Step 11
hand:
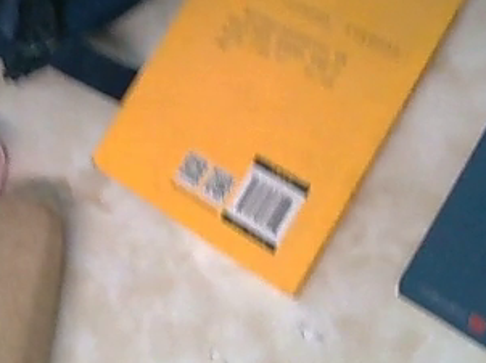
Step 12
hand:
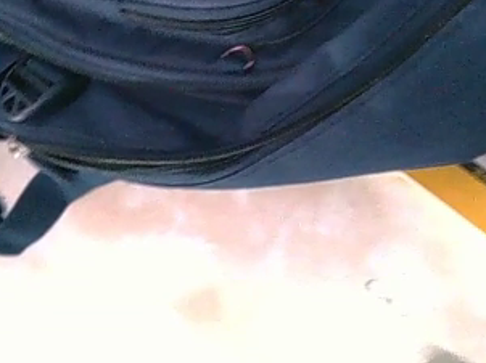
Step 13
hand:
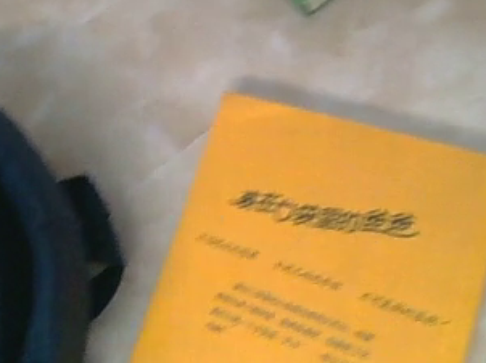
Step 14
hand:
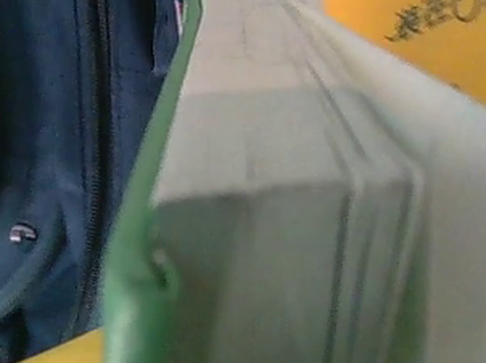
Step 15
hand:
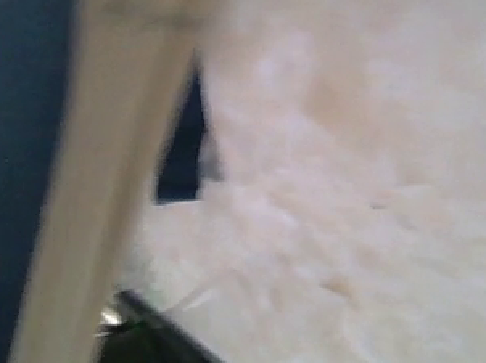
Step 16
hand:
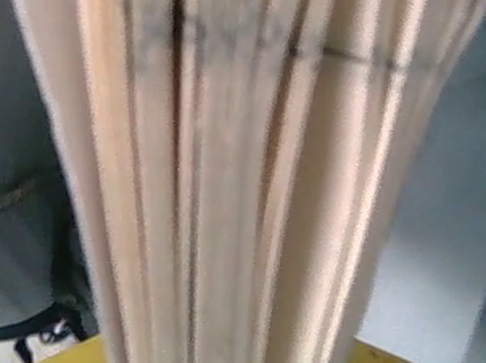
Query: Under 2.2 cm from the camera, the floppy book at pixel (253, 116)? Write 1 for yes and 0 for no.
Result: 0
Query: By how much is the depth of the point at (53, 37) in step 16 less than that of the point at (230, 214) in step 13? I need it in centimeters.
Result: 25.8 cm
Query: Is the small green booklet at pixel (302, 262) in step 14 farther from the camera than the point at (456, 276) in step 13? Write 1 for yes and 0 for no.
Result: 0
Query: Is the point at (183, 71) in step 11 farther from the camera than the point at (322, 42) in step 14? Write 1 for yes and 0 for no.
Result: 1
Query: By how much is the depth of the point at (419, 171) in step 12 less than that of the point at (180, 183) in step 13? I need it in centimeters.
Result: 10.1 cm
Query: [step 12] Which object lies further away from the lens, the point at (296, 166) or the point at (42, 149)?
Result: the point at (42, 149)
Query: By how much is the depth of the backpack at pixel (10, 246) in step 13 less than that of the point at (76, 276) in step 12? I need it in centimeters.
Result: 5.3 cm
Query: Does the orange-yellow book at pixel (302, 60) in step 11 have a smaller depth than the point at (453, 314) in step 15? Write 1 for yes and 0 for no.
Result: 0
